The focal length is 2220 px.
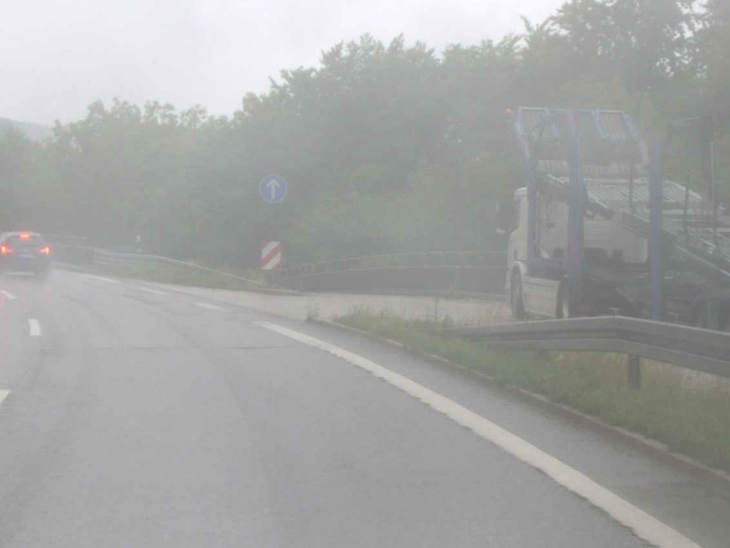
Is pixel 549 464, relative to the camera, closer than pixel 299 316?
Yes

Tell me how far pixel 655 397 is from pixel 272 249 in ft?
136

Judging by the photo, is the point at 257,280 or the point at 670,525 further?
the point at 257,280

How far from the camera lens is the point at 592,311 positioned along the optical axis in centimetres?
3916

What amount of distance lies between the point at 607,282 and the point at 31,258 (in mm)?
34934

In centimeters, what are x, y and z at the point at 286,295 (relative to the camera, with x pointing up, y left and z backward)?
(-56, 211, -5947)

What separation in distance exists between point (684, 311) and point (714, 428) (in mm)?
19289

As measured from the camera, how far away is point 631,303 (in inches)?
1512

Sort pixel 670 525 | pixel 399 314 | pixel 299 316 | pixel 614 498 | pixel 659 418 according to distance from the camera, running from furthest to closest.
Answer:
pixel 299 316, pixel 399 314, pixel 659 418, pixel 614 498, pixel 670 525

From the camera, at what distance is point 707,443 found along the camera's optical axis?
47.5 feet

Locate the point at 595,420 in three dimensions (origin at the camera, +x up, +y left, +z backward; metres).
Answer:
(-1.17, -1.85, -17.87)

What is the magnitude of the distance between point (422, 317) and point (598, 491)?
20.1 m

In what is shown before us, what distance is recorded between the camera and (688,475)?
14.1 meters

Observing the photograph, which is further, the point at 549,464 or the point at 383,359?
the point at 383,359

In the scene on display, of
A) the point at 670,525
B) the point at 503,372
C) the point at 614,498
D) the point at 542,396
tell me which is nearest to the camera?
the point at 670,525

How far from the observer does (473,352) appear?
2547 centimetres

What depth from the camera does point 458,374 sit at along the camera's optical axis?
2462 centimetres

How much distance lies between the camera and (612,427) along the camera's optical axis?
16.9 metres

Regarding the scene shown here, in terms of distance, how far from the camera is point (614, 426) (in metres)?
17.0

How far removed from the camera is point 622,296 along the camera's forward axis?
38132mm

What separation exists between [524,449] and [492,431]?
5.40 feet

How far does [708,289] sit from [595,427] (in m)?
21.4

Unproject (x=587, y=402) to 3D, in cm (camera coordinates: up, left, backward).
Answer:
(-106, -184, -1840)
